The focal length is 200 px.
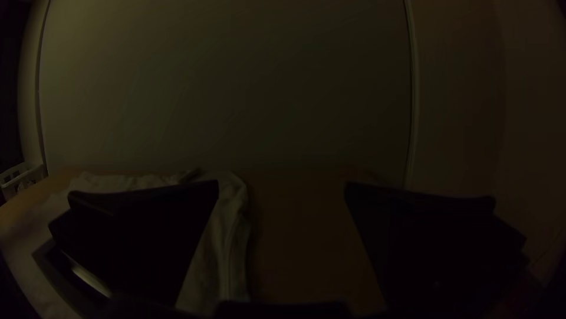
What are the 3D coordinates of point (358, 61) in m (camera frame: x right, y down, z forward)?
(0.237, -0.226, 0.567)

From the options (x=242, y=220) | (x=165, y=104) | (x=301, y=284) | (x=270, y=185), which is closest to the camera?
(x=301, y=284)

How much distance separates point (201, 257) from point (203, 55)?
495 millimetres

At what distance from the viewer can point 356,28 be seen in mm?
543

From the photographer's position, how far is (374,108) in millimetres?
604

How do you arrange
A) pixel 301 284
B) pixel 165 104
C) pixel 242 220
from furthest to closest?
pixel 165 104
pixel 242 220
pixel 301 284

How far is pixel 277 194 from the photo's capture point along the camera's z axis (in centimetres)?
40.6

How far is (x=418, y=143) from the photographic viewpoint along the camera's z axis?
63.0cm

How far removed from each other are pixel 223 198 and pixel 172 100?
0.34m

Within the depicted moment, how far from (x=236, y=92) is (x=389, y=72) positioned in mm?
493

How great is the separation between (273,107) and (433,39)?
23.57 inches

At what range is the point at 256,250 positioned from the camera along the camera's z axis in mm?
244

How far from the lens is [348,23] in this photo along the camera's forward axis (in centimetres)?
53.8

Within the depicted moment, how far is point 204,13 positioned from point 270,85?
0.30 m

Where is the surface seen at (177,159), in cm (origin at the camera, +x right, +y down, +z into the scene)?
(-32.2, 7.5, 56.2)

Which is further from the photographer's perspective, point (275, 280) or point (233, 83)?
point (233, 83)

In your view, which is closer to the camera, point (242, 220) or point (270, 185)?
point (242, 220)

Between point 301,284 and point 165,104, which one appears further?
point 165,104

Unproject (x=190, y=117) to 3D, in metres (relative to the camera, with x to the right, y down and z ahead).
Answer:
(-0.264, -0.049, 0.541)

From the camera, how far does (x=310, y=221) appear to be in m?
0.31

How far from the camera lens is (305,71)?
555 mm

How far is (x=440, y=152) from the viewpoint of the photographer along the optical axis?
1.771 feet

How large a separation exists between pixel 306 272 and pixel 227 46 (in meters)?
0.55
